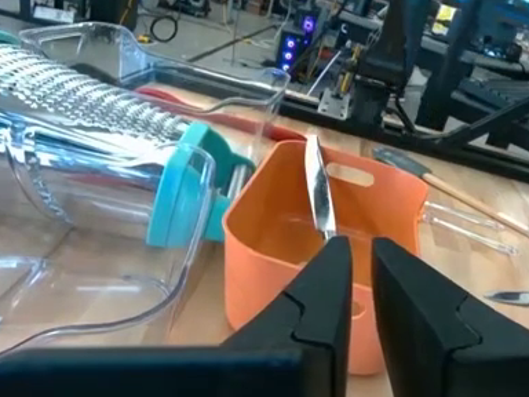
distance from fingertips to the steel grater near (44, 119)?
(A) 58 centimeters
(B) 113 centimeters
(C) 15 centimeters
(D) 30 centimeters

D

